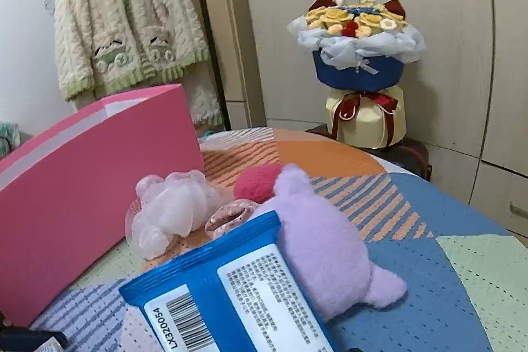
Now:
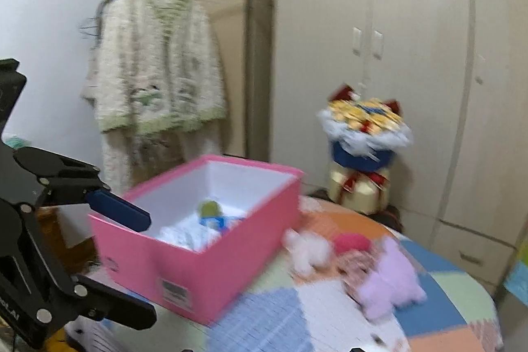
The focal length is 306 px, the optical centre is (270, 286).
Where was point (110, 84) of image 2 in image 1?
[65, 50]
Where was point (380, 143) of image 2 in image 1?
[373, 47]
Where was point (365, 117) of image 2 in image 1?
[350, 19]
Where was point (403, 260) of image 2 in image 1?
[319, 212]
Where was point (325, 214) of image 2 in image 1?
[272, 146]
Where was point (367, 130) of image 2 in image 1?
[354, 34]
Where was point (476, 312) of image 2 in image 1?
[526, 333]
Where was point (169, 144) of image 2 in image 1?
hidden
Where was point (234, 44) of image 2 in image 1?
out of view
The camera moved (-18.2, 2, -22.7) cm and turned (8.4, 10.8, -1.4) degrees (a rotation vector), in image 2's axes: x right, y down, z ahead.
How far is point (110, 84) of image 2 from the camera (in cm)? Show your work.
Same point in image 1: (65, 50)
Lens distortion: too large to triangulate
Depth ≈ 78.0 cm
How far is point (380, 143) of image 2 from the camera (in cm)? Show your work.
Same point in image 1: (373, 47)
Lens distortion: too large to triangulate
Depth ≈ 72.1 cm
